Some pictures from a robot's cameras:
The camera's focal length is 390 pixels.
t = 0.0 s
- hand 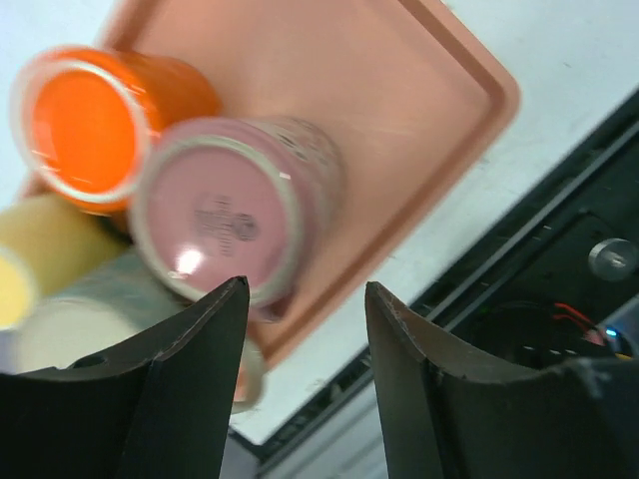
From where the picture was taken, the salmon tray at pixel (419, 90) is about 25 centimetres away.
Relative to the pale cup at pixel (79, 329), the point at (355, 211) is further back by 10 centimetres.
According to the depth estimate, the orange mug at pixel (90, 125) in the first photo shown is 20 centimetres from the camera.
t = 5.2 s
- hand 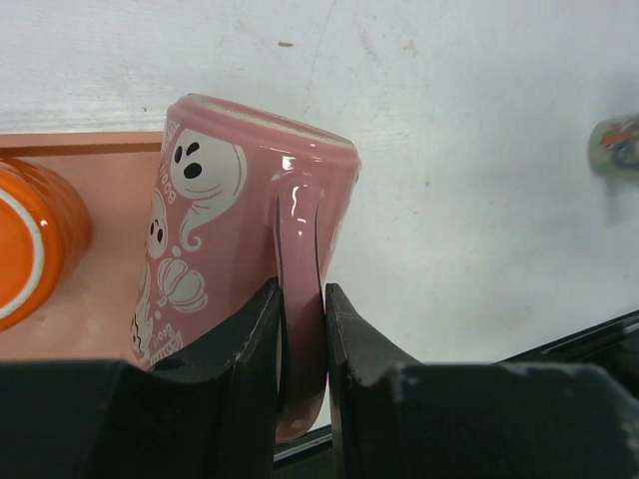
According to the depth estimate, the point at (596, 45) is 47 centimetres from the camera.
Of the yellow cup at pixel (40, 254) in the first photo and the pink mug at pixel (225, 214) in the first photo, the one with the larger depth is the yellow cup.
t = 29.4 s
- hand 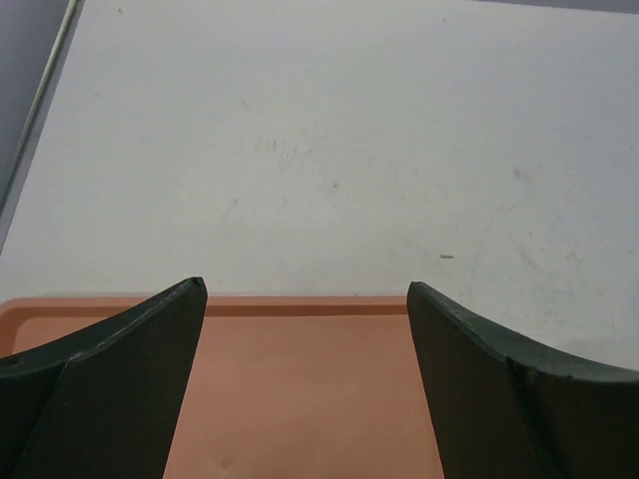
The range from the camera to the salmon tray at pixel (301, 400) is 29 centimetres.
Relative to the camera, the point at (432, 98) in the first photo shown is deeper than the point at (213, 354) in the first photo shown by 14 centimetres.
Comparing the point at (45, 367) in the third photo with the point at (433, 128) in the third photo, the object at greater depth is the point at (433, 128) in the third photo.
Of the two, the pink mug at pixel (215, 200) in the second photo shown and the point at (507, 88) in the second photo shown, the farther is the point at (507, 88) in the second photo shown.
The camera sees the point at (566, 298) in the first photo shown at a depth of 28 centimetres.
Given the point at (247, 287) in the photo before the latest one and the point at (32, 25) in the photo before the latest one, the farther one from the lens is the point at (32, 25) in the photo before the latest one.
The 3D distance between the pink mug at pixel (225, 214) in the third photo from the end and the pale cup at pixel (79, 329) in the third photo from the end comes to 9 centimetres.
